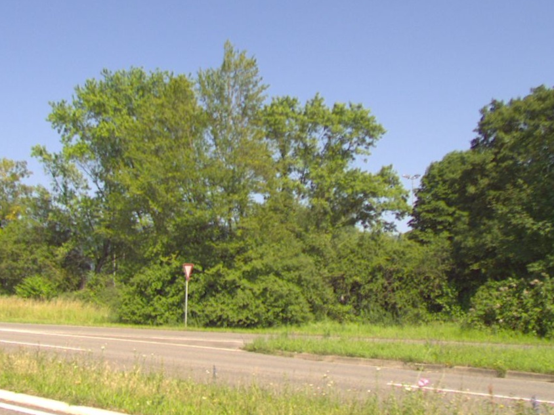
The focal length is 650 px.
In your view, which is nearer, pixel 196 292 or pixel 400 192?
pixel 196 292

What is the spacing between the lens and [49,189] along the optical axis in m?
49.4

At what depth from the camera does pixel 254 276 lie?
28.0m

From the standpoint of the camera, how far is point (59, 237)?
52309 mm

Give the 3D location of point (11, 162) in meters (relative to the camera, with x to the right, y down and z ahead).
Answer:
(-23.61, -3.91, 56.46)

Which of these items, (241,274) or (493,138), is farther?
(493,138)

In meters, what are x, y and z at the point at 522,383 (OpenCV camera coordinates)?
(4.33, 3.06, 12.00)

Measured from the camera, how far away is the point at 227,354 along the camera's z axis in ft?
53.6

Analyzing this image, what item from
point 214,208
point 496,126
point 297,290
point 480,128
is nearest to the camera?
point 297,290

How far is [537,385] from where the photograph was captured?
1182 centimetres

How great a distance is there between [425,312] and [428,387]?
26039 millimetres

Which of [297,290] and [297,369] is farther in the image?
[297,290]

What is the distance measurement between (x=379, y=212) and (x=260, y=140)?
15.0 metres

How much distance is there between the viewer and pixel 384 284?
35930 mm

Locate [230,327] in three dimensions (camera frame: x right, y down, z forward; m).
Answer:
(-1.97, 4.98, 27.58)

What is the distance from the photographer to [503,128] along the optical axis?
35497 millimetres

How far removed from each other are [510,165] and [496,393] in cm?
2469

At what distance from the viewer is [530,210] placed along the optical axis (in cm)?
2549

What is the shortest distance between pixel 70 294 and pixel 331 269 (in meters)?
22.1

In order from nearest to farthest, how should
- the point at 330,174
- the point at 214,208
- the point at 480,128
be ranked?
1. the point at 214,208
2. the point at 480,128
3. the point at 330,174

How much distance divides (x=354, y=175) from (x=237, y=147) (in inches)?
435

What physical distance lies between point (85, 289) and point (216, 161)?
2035 cm

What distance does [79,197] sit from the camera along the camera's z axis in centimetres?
5285
